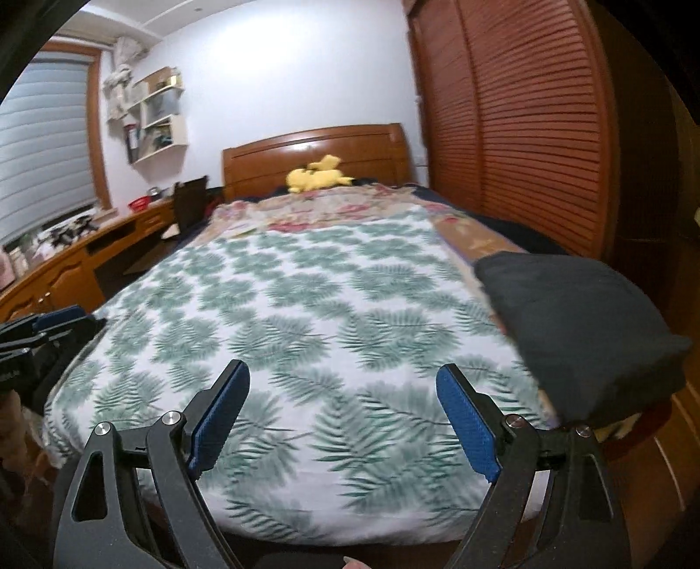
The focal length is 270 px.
Can you tell me whether pixel x=466, y=187 or pixel x=274, y=300 is closer to the camera? Use a full sentence. From the camera's viewpoint, the closer of pixel x=466, y=187 and pixel x=274, y=300 is pixel x=274, y=300.
Tell me the distance from the camera to pixel x=170, y=388. Measure in mm. Use a full sentence. The distance from the camera to pixel x=170, y=388 is 340 millimeters.
Report the point-to-point distance between pixel x=170, y=388 and pixel x=290, y=409. Measure in mm. Use a full sentence. The straight-line distance between pixel x=170, y=388 and pixel x=290, y=409 is 209 millimeters.
What depth would a depth sensor at the camera report for pixel x=348, y=257? Measure in mm. Use a full sentence. From the viewpoint of this photo, pixel x=348, y=257 is 752 millimeters away.
How far off is pixel x=241, y=437 from whoever took this picture? Measure in mm. Use a full sentence. The estimated depth of pixel x=241, y=437 from the camera is 265 millimeters.
How far does pixel x=414, y=418 lie from the point of view of this shot? Measure in mm. Use a full sentence. Pixel x=414, y=418 lies at roughly 268 millimeters from the camera.
